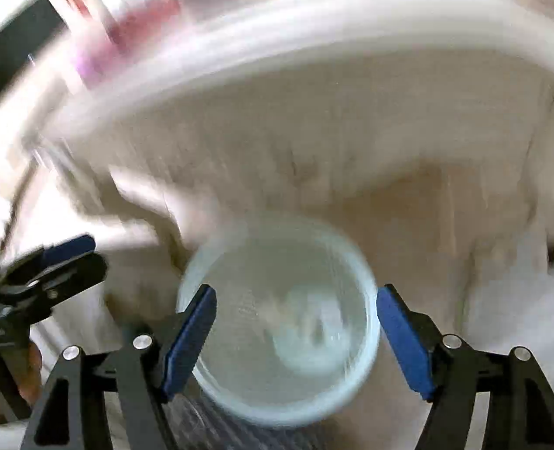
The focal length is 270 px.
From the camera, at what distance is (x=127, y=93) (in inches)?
5.66

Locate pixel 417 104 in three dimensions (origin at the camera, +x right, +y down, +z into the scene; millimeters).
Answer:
(100, -87, 160)

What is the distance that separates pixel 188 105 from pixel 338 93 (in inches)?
4.25

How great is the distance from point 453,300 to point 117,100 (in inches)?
19.11

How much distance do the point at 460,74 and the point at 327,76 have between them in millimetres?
90

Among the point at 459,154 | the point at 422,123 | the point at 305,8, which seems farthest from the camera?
the point at 459,154

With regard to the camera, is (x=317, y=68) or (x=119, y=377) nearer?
(x=119, y=377)

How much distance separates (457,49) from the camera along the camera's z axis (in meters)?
0.103

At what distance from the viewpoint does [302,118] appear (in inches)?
7.41

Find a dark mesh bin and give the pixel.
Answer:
(250,446)

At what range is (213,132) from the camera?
0.689 ft

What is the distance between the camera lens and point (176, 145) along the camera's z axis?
23.6cm

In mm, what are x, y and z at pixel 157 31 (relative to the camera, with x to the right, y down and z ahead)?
(-87, -134, 138)

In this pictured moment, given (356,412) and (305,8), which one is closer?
(305,8)

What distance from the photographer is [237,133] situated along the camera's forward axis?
0.209 meters

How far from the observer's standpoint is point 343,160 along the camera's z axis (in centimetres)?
22.9

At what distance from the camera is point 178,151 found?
24.5 centimetres

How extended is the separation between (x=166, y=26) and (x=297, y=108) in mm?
117
